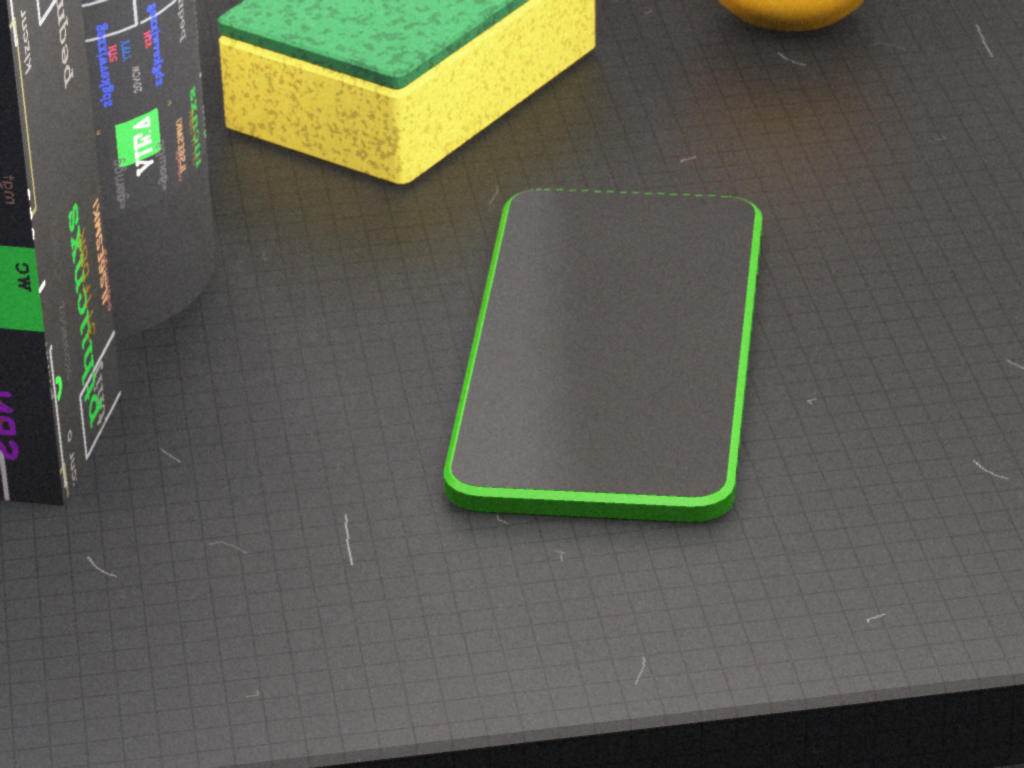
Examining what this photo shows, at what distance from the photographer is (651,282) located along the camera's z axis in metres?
1.00

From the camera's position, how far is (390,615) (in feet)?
2.89

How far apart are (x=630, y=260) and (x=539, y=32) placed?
122 millimetres

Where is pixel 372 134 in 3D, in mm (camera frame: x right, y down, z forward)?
(-43, -77, 1058)

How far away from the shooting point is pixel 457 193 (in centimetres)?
106.0

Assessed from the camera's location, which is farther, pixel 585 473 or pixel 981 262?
pixel 981 262

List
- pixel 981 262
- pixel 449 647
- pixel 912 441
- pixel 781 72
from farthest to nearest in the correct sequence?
pixel 781 72
pixel 981 262
pixel 912 441
pixel 449 647

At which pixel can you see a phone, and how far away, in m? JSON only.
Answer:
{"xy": [609, 358], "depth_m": 0.966}

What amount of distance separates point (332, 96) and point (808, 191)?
0.15 metres

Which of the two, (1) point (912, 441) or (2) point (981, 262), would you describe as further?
(2) point (981, 262)

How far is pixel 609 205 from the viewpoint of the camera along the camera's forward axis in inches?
40.79

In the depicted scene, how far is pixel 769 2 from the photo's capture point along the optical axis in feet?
3.67

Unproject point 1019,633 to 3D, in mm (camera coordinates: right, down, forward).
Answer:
(128, 63, 870)

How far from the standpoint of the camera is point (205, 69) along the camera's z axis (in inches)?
44.53

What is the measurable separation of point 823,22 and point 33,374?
1.120 feet

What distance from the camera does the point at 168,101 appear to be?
97.0 centimetres

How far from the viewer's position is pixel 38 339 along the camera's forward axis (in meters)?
0.90

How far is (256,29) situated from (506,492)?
22.1cm
